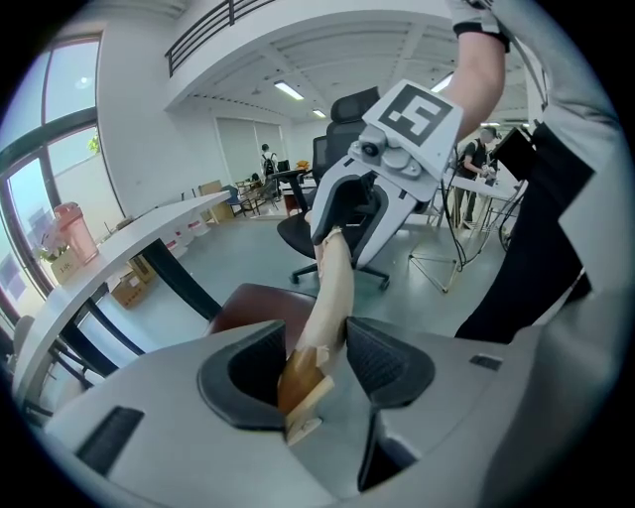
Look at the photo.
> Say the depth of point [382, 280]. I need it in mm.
1012 mm from the camera.
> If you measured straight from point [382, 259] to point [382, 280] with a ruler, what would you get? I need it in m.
About 0.246 m, straight-line.
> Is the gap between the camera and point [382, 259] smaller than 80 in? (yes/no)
Yes
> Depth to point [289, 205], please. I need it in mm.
Around 1983 mm.
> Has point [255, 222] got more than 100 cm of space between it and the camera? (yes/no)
Yes
